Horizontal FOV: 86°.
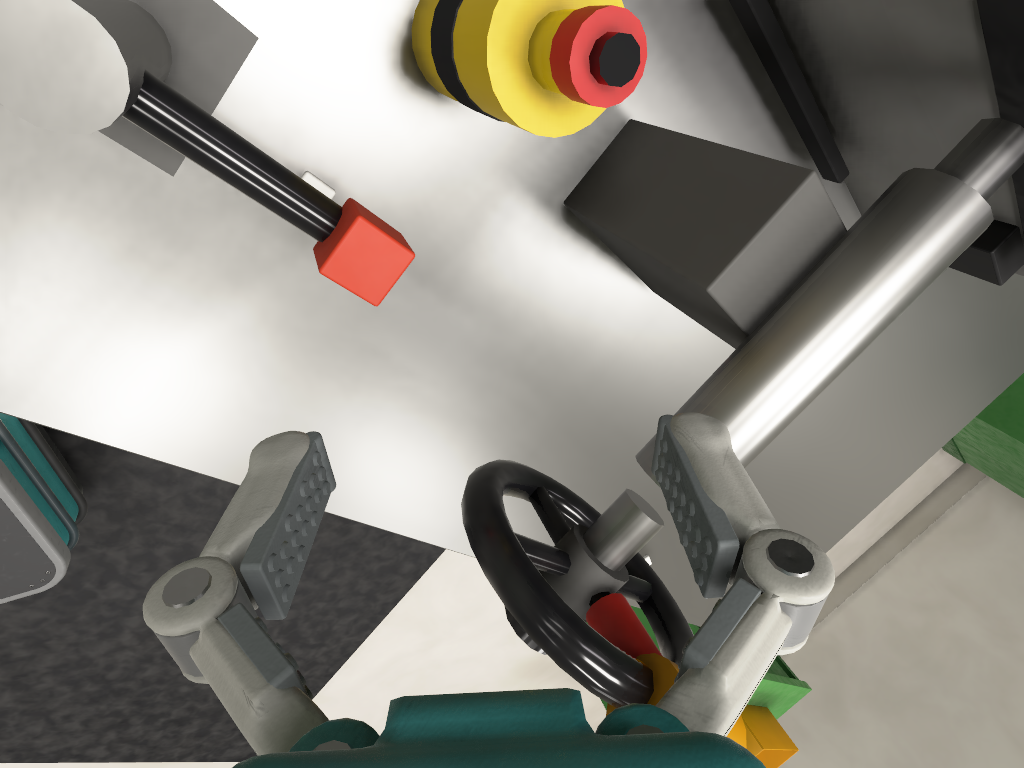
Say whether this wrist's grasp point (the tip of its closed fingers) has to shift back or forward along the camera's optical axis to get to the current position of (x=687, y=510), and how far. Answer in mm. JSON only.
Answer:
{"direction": "back", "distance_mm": 20}

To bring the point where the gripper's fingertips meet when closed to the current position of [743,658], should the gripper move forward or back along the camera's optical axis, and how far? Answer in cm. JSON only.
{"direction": "back", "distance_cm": 4.6}

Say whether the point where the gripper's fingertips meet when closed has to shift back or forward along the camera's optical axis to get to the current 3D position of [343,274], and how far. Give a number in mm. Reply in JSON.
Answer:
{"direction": "forward", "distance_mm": 150}

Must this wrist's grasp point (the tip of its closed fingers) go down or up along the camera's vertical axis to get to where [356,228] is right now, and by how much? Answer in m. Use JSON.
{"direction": "up", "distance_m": 0.088}

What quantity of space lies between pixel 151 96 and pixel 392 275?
12.0 centimetres

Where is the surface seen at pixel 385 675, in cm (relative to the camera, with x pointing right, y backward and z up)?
(-49.9, -216.1, -114.9)

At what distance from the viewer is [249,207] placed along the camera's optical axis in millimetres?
356

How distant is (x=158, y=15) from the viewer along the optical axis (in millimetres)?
292

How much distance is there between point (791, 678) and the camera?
7.875 feet

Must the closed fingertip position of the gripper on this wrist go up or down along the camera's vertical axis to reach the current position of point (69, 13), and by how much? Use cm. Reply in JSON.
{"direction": "up", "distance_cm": 13.6}

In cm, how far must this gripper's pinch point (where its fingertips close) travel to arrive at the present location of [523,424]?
43.1

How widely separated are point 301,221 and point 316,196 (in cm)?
1.4

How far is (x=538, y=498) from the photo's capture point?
407mm

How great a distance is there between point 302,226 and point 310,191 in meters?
0.02

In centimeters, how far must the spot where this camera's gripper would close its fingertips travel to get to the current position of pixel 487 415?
40.7

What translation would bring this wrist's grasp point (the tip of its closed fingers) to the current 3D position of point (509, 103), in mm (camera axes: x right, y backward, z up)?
(3, -128, 140)

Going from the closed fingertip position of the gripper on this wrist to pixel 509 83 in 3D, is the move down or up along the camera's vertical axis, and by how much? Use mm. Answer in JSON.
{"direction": "up", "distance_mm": 147}

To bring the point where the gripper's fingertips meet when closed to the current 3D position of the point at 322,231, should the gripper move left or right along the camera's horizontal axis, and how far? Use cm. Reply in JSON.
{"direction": "left", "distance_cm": 9.1}

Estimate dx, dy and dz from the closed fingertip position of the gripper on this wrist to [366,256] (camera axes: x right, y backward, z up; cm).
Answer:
(-6.7, -15.0, 7.6)

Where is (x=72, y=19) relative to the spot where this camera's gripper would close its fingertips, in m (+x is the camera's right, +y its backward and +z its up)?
(-0.142, -0.063, 0.135)
